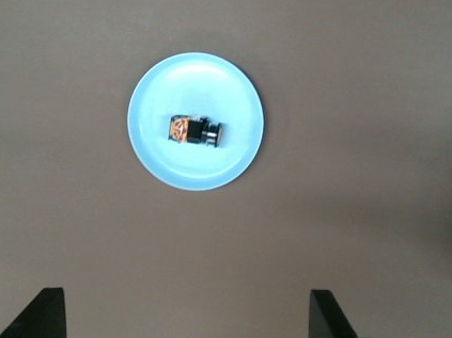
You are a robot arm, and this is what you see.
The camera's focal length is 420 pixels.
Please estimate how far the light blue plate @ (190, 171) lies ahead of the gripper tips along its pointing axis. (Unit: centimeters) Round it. ~42cm
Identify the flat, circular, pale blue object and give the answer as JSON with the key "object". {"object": "plate"}
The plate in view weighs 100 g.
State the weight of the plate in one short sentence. The plate weighs 100 g.
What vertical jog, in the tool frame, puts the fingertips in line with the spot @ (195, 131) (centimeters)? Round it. up 6cm
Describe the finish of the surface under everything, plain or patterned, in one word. Plain
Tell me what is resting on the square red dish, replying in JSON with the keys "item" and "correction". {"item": "a small black and orange object", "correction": "the dish is round and light blue, not square and red"}
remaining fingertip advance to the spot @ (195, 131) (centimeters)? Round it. ~38cm
